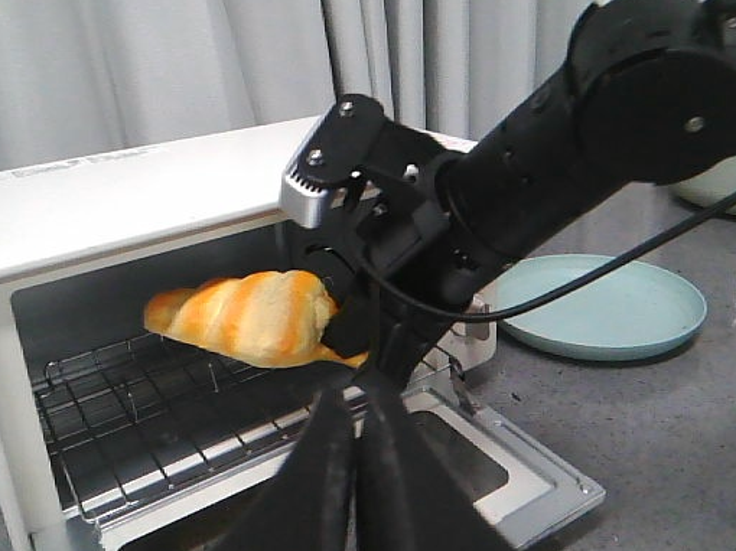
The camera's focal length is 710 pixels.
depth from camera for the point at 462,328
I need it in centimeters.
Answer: 54.3 cm
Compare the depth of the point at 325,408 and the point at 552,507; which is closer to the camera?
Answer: the point at 325,408
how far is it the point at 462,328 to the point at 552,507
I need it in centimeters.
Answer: 15.9 cm
